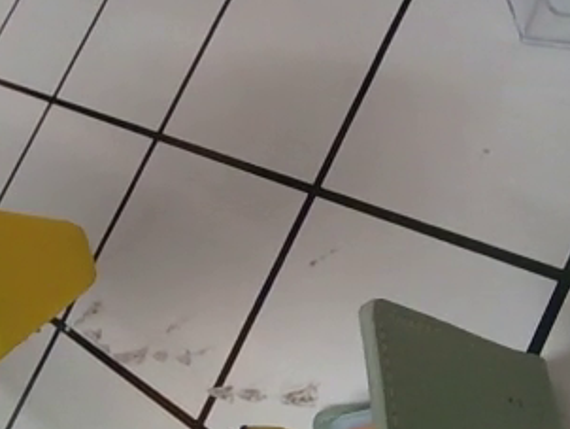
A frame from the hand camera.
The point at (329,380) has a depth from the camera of twenty-six centimetres.
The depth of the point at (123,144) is thirty-six centimetres.
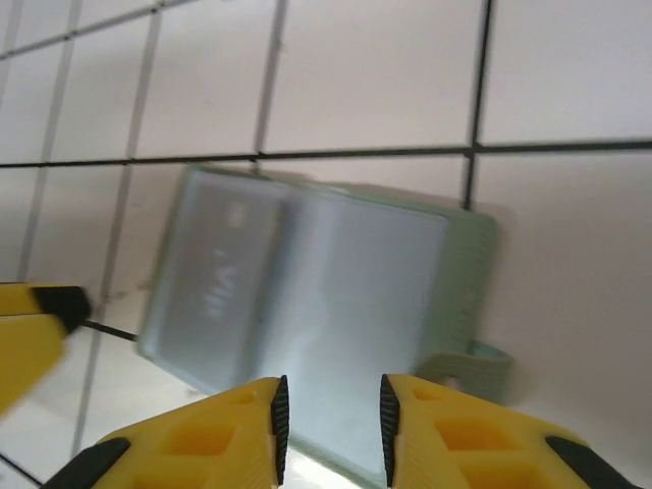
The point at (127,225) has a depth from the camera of twenty-three centimetres.
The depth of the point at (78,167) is twenty-seven centimetres.
